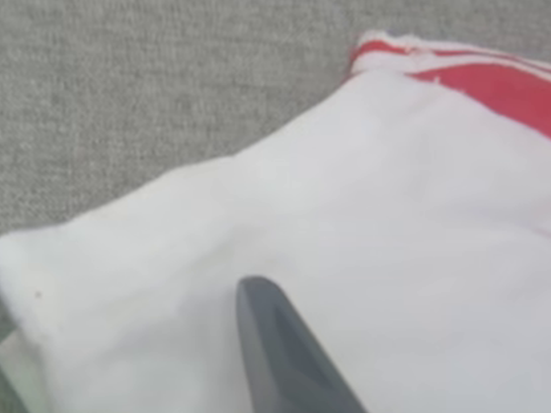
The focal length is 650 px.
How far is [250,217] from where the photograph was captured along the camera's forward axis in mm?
125

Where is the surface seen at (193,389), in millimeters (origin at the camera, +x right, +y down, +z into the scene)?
(-14, 31, 107)

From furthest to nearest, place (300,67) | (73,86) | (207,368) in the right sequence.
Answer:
(300,67) > (73,86) > (207,368)

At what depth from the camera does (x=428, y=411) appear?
0.119 meters

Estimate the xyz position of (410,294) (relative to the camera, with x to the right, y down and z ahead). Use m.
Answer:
(0.025, 0.017, 0.128)

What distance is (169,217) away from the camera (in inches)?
4.70

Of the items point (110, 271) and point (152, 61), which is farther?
point (152, 61)

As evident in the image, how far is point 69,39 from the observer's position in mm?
136

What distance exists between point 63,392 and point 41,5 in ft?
0.277

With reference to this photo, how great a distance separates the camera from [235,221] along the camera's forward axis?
123 millimetres

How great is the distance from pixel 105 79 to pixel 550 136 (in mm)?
96

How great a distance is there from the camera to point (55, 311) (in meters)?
0.104

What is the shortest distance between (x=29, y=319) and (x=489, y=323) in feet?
0.276

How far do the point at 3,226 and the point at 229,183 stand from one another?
0.145 ft

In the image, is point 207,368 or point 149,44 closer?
point 207,368

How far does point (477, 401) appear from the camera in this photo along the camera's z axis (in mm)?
121

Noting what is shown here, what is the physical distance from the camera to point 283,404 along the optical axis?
82mm

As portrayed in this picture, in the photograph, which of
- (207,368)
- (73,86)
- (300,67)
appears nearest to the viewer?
(207,368)

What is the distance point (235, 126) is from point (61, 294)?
0.182ft

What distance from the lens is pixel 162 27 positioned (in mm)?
146

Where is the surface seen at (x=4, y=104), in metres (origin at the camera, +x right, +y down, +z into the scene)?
(-0.054, -0.021, 0.125)

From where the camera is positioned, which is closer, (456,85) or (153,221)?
(153,221)

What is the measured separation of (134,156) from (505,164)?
74 mm
